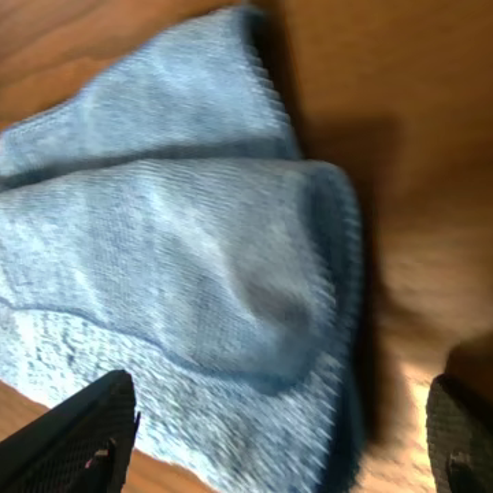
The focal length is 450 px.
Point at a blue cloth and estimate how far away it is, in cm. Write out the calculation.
Pixel: (155, 237)
Opposite edges: (138, 51), (144, 451)
Size in the image = sqrt((144 - 138)^2 + (451 - 51)^2) = 400 px
True size: about 12.9 cm
Distance from the camera = focal length * true size / size in the image = 450 * 12.9 / 400 = 14.5 cm
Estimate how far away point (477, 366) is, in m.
0.089
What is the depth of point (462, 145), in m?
0.087
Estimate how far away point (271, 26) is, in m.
0.113
